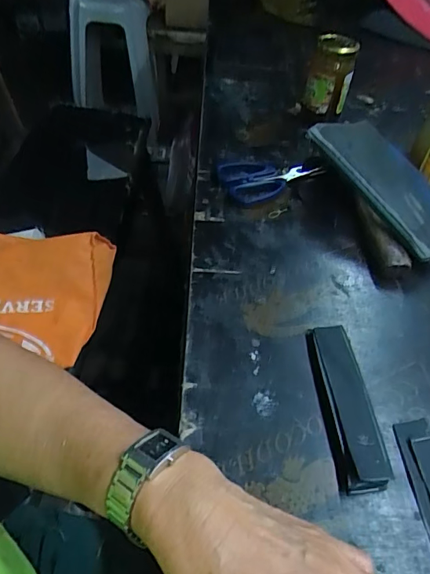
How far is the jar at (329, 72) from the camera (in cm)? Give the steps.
Edge pixels: (339, 34), (318, 120)
Actual span parallel to the image plane ≈ 12.3 cm
Apparent span = √((339 - 318)² + (120 - 34)²) = 89 px
Focal length ≈ 450 px
Depth = focal length · actual span / apparent span = 450 · 12.3 / 89 = 62.2 cm
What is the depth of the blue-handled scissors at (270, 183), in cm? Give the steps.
Edge pixels: (215, 172), (325, 171)
Actual span parallel to the image plane ≈ 13.8 cm
Apparent span = √((325 - 215)² + (172 - 171)²) = 110 px
Depth = focal length · actual span / apparent span = 450 · 13.8 / 110 = 56.5 cm
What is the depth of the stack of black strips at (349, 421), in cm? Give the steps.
Edge pixels: (330, 326), (368, 492)
Actual span parallel to the image plane ≈ 13.6 cm
Apparent span = √((368 - 330)² + (492 - 326)²) = 170 px
Depth = focal length · actual span / apparent span = 450 · 13.6 / 170 = 36.0 cm
